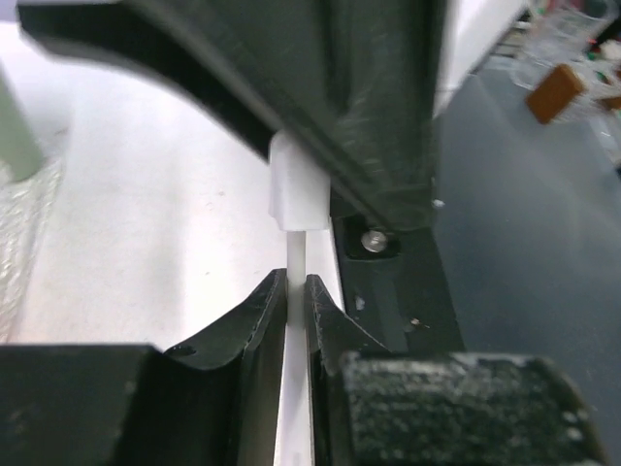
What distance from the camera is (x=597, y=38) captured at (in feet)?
2.087

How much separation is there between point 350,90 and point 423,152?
0.021 m

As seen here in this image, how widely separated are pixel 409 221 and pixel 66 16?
11.4 centimetres

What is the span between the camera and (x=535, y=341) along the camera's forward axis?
1.501 feet

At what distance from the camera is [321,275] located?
43.9 cm

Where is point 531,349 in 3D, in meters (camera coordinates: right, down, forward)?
(0.266, 0.133, 0.452)

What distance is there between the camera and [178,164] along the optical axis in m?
0.465

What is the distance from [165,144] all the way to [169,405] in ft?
1.607

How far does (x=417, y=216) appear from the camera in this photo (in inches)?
3.55

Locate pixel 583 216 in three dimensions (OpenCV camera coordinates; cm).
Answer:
(41.3, -3.2, 56.6)

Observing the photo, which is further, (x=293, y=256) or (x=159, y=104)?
(x=159, y=104)

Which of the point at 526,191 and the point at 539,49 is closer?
the point at 526,191

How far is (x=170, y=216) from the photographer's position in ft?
1.424

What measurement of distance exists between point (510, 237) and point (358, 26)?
1.699 feet

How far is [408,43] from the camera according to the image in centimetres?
8.0

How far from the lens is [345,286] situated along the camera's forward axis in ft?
1.439

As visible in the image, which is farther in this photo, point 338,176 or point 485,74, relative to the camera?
point 485,74

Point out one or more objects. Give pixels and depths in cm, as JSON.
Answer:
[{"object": "toothbrush", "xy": [296, 189], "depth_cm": 10.6}, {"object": "tray", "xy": [21, 234], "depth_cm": 39.1}]
